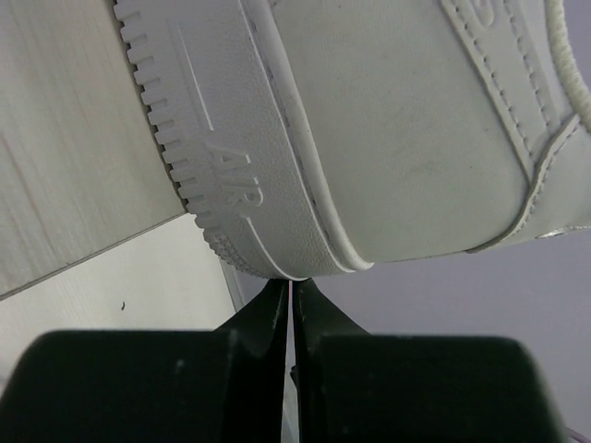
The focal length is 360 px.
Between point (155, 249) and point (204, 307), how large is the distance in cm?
14.6

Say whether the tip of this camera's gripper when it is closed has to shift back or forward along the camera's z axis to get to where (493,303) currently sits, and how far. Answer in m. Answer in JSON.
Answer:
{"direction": "forward", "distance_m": 0.495}

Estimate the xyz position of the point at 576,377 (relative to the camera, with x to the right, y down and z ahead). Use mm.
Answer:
(491, 271, 628)

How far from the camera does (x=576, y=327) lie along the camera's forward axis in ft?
1.995

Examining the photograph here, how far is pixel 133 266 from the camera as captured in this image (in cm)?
49.6

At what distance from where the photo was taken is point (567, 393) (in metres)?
0.635

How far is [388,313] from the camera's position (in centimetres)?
71.9

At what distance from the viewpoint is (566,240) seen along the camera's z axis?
22.70 inches

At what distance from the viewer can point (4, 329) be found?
344 millimetres

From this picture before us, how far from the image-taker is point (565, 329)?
2.016 ft

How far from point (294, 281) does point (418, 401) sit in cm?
8.6

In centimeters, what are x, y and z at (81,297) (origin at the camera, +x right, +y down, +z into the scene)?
(-25.1, 8.7, 42.1)

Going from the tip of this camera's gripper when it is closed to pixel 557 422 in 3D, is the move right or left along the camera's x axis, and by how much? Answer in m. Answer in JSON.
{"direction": "right", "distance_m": 0.025}

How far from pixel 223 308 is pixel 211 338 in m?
0.668

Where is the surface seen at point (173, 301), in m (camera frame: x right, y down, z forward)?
(-0.190, 0.120, 0.557)

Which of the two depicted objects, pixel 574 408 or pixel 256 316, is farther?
pixel 574 408

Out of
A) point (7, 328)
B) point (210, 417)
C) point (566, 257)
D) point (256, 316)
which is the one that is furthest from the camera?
point (566, 257)

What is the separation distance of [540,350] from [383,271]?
0.301m

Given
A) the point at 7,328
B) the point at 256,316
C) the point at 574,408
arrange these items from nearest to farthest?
1. the point at 256,316
2. the point at 7,328
3. the point at 574,408

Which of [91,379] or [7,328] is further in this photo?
[7,328]

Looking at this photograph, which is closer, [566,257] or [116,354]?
[116,354]

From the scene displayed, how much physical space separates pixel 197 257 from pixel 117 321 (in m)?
0.189

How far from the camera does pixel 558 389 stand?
0.638m

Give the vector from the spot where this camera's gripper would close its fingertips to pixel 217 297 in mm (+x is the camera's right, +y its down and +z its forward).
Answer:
(-141, 117, 514)

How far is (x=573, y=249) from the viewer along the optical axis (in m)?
0.578

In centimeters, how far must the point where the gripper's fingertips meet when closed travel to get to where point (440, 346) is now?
11.7
